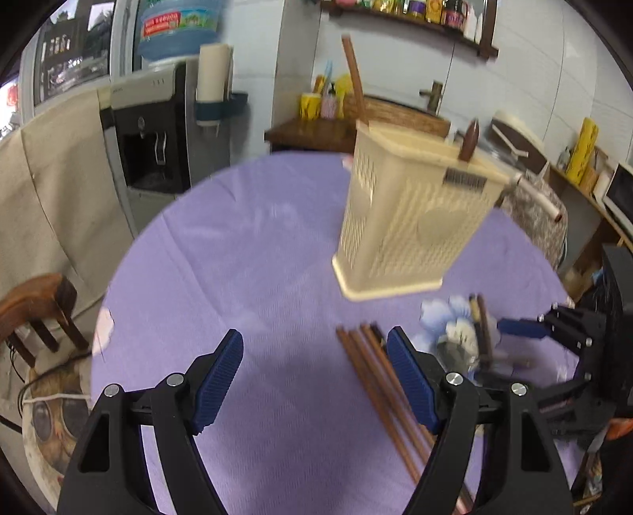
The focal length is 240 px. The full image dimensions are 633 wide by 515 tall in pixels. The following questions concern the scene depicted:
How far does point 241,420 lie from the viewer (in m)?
0.15

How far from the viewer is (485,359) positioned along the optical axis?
19.9cm

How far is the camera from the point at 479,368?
194 millimetres

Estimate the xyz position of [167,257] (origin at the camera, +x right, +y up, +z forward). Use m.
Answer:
(-0.172, 0.011, 0.243)

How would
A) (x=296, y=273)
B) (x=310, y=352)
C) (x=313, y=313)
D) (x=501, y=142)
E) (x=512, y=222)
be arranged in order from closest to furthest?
(x=310, y=352) < (x=313, y=313) < (x=296, y=273) < (x=512, y=222) < (x=501, y=142)

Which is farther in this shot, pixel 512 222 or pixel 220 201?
pixel 512 222

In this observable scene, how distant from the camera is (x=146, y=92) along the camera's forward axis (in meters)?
0.40

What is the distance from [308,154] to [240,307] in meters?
0.38

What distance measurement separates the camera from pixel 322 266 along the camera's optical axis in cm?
26.6

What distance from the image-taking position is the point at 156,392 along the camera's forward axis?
0.191ft

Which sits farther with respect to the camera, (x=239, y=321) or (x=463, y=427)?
(x=239, y=321)

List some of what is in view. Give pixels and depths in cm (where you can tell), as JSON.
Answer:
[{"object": "brown chopstick", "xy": [354, 75], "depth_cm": 14.5}, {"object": "wooden chair", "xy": [40, 313]}, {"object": "cream plastic utensil holder", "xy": [412, 214], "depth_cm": 17.0}, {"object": "water dispenser", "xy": [154, 131]}, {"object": "brown wooden handle", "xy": [470, 140], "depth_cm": 17.9}, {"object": "table", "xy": [245, 254], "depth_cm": 26.3}]

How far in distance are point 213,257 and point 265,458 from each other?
0.21 metres

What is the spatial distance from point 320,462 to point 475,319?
22.6 centimetres

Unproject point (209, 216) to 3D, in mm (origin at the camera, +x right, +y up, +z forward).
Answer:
(-143, 67, 300)

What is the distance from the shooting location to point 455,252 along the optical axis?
22.8 centimetres

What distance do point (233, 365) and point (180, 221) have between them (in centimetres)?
26.4

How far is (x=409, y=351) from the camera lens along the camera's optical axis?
0.295ft
